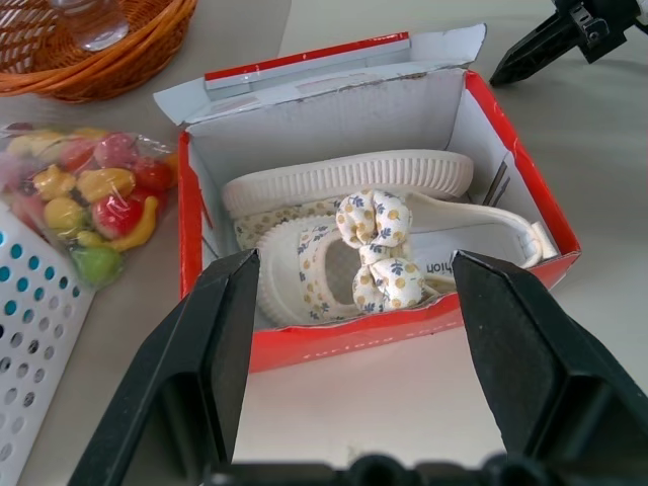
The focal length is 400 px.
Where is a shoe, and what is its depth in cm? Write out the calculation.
Location: (377, 257)
Endpoints: (391, 193), (412, 306)
Apparent span = sqrt((412 - 391)^2 + (306 - 193)^2) = 115 px
True span: about 5.6 cm
Distance from the camera = focal length * true span / apparent span = 400 * 5.6 / 115 = 19.5 cm
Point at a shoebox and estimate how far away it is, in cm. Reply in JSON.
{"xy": [403, 90], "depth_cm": 26.3}
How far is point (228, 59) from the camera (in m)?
0.428
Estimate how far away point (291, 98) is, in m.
0.258
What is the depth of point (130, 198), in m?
0.297
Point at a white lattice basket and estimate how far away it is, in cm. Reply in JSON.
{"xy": [44, 301], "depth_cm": 25.1}
